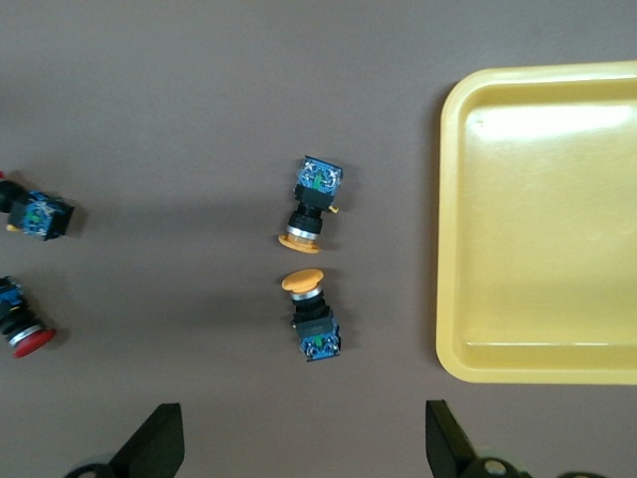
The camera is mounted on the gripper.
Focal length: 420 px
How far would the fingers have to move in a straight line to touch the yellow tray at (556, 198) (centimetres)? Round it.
30 cm.
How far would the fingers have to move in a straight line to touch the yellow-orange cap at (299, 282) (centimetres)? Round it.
20 cm.
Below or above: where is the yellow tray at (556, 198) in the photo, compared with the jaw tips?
Above.
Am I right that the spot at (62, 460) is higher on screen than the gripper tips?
No.
